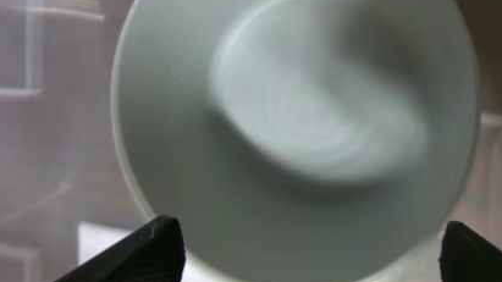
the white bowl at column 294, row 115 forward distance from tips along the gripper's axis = 8.6 cm.
